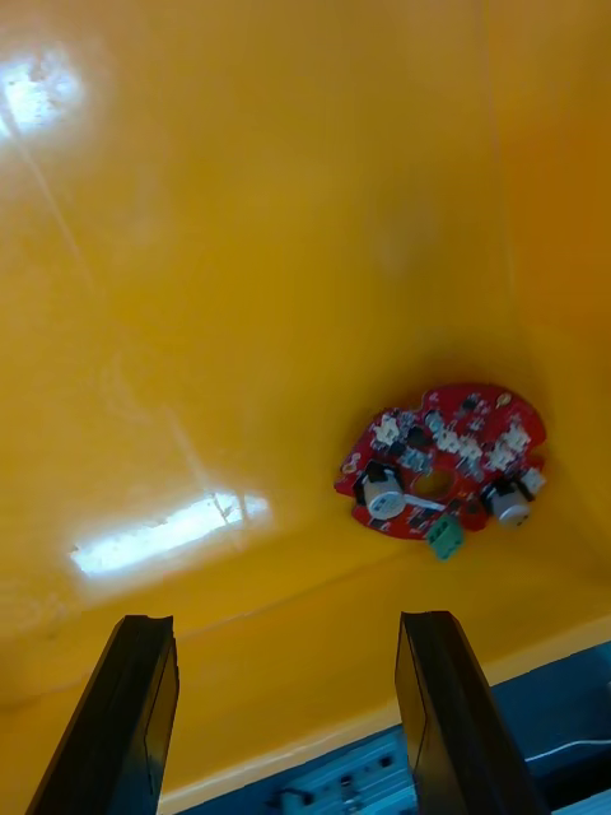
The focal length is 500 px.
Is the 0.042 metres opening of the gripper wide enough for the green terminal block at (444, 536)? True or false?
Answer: true
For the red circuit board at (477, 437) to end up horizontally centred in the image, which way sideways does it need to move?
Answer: left
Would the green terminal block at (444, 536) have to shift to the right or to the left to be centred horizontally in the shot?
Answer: left
